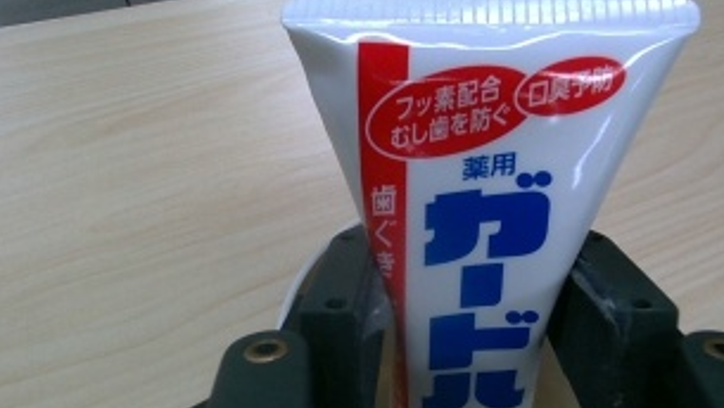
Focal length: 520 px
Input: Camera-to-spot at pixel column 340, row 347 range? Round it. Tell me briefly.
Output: 7 centimetres, roughly.
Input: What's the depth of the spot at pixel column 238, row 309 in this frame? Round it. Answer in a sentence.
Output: It's 21 centimetres away.
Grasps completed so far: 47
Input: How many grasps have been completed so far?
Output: 47 grasps
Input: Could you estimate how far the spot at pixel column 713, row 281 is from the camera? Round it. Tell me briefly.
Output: 21 centimetres or so.
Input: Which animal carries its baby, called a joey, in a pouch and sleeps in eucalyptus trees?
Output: The koala carries its joey in a pouch and sleeps in eucalyptus trees.
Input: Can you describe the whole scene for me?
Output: A dark gripper holds a white tube printed with Japanese text in blue and white, with red accents. Beneath it is a pale wood-grain surface, and part of a round, light-coloured rim shows behind the gripper. A darker area is visible in the top left corner.
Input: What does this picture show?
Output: A white toothpaste tube with red and blue Japanese lettering is held between dark gripper jaws above a light wooden surface.
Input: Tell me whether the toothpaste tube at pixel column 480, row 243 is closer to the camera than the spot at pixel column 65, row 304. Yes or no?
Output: yes
